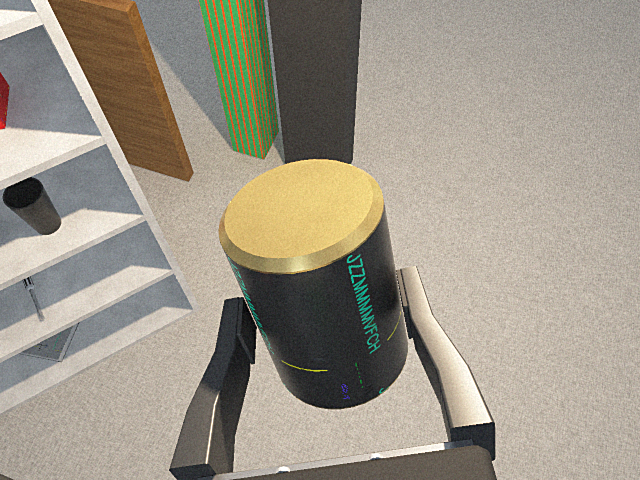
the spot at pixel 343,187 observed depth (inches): 10
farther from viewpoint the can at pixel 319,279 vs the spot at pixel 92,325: spot at pixel 92,325
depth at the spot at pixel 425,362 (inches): 9
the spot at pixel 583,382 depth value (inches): 56
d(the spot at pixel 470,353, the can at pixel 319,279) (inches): 52
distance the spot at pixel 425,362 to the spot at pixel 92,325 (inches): 56
